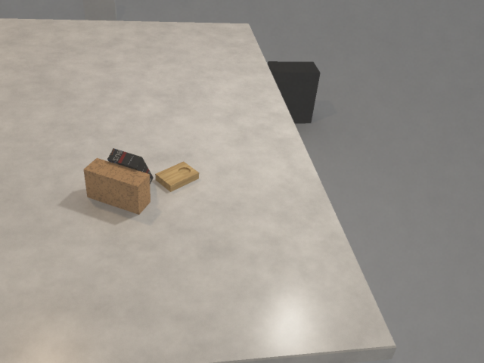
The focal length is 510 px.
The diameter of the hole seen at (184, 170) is 0.022 m.
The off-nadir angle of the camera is 53°.
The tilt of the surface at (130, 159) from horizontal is 28°.
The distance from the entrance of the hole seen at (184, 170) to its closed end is 0.004 m.
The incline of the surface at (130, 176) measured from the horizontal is 0°.
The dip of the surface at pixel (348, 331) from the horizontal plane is 0°.
